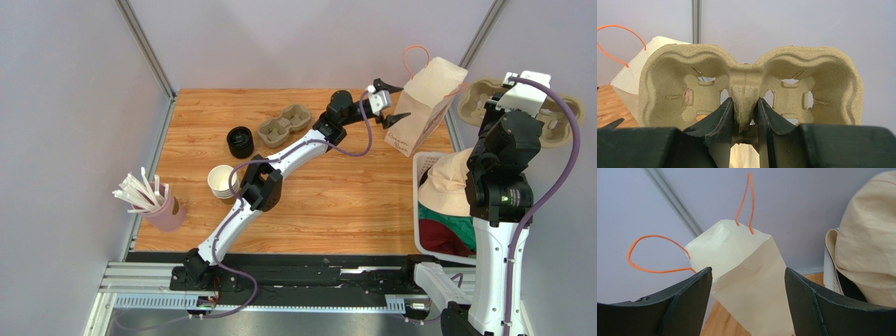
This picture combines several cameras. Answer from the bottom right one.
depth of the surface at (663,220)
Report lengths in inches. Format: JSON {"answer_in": 18.3}
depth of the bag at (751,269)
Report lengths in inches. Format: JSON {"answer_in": 8.2}
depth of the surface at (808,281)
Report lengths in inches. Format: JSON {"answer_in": 4.2}
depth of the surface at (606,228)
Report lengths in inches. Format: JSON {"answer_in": 13.3}
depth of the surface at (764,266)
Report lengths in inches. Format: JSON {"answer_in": 8.7}
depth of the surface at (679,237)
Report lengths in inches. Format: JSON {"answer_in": 19.7}
